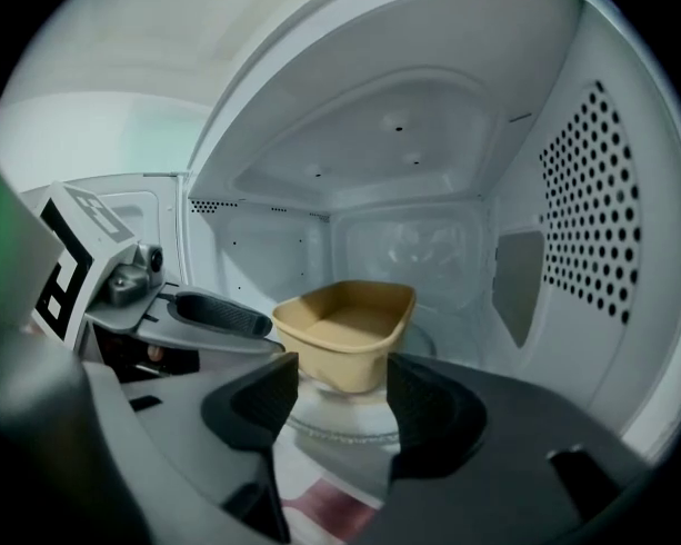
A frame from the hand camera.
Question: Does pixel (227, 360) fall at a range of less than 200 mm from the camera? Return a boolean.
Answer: True

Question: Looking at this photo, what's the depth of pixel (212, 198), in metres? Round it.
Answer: 0.16 m.

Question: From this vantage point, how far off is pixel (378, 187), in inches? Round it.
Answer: 9 in.

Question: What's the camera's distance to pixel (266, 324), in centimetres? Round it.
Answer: 16 cm.

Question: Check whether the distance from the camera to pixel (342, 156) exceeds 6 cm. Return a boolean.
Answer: True

